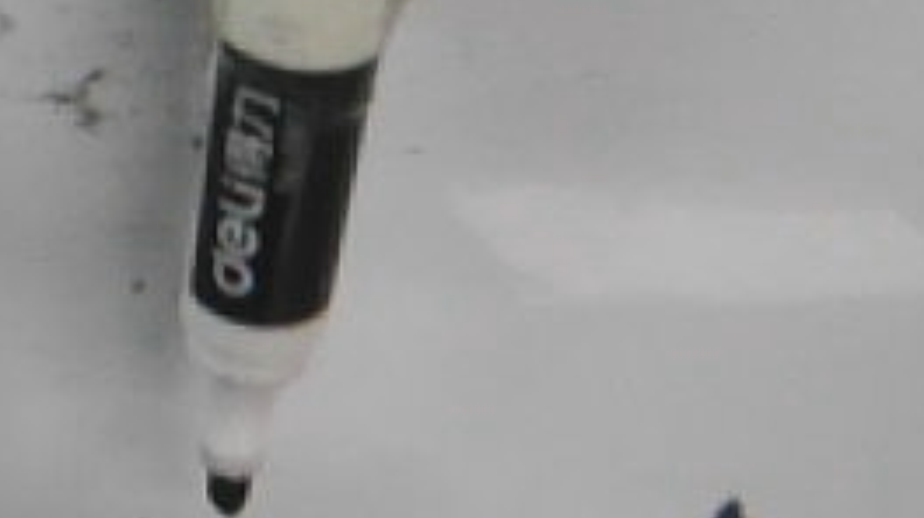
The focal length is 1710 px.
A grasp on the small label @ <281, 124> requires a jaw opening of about 1.3 centimetres.
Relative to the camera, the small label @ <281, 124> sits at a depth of 14.7 centimetres.
